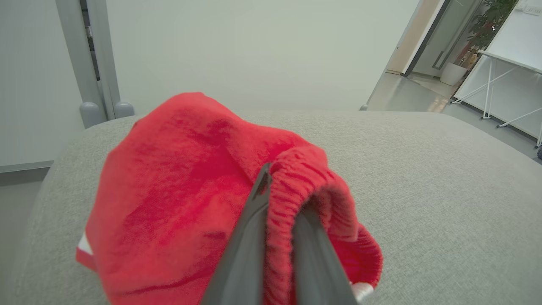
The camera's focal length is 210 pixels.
[request] what is distance of pixel [61, 276] to the camera
A) 8.1in
B) 5.3in
[reply] B)
[request] Say the depth of pixel [363, 93].
A) 15.4in
B) 35.6in
C) 23.4in
[reply] B)
[request] So is pixel [163, 37] further from the camera than 35in, would you say?
A) Yes
B) No
[reply] B)
[request] Give me the direct distance from pixel [163, 37] to pixel [402, 98].
A) 67.5in
B) 150.8in
C) 100.9in
[reply] C)
[request] What's the range from the camera to pixel [486, 238]?
A) 9.0in
B) 18.4in
C) 2.2in
D) 4.4in
[reply] A)
[request] From this vantage point, how far off is pixel [308, 60]?
A) 26.7in
B) 14.2in
[reply] A)
[request] 10in — is pixel [358, 14] closer than that to the camera?
A) Yes
B) No
[reply] B)
[request] From the camera, how far is pixel [402, 98]?
A) 63.3in
B) 91.4in
C) 43.8in
[reply] B)
